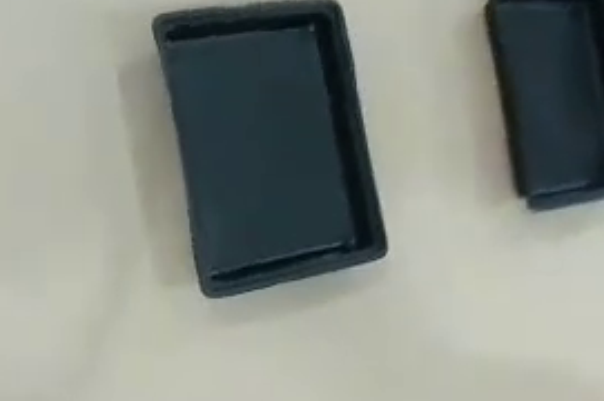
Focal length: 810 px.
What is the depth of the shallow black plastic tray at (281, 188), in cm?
55.8
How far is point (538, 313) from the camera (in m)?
0.667
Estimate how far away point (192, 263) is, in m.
0.541
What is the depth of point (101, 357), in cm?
51.1
